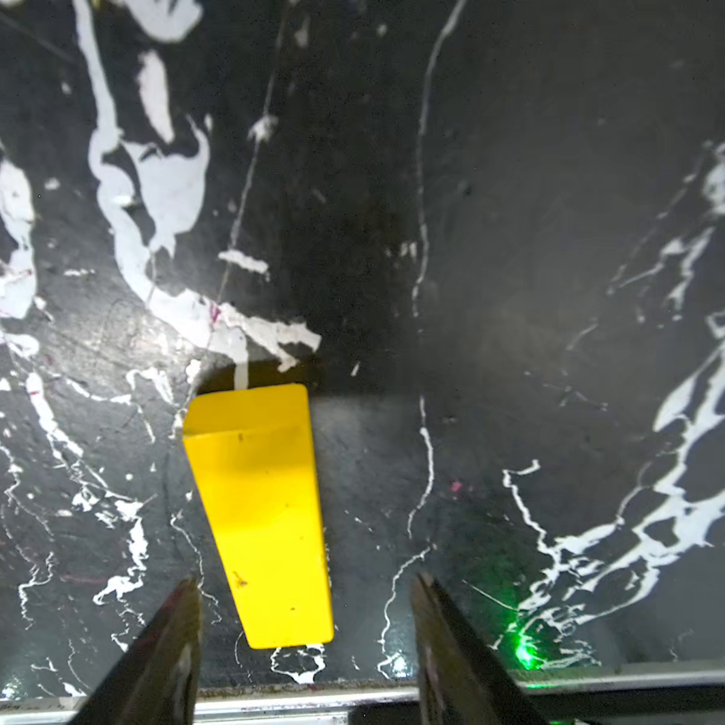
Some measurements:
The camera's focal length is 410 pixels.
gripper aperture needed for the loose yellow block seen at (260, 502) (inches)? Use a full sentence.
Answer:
The width of the loose yellow block seen at (260, 502) is 1.2 inches.
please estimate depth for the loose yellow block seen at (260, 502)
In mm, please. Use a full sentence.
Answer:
The range from the camera to the loose yellow block seen at (260, 502) is 103 millimeters.
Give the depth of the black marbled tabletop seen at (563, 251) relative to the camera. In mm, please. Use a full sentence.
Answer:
Looking through the camera, the black marbled tabletop seen at (563, 251) is about 90 millimeters away.
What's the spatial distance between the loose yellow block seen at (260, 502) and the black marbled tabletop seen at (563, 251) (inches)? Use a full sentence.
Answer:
The distance separating the loose yellow block seen at (260, 502) and the black marbled tabletop seen at (563, 251) is roughly 3.5 inches.
